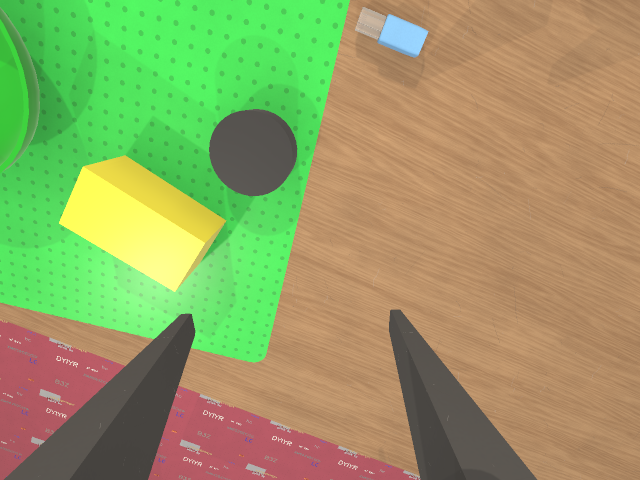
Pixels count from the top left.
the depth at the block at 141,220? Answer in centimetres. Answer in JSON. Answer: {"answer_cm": 22.4}
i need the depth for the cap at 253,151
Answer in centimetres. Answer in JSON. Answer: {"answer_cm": 22.4}
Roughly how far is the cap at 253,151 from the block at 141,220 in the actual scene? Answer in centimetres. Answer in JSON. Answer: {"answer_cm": 8.2}
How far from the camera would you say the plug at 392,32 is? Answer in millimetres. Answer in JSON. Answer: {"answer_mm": 205}
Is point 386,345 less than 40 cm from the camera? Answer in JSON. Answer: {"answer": true}
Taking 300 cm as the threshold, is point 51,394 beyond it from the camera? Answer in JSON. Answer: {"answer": false}
